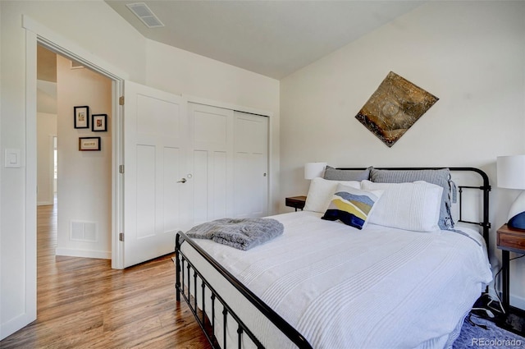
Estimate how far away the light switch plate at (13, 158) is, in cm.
149.1
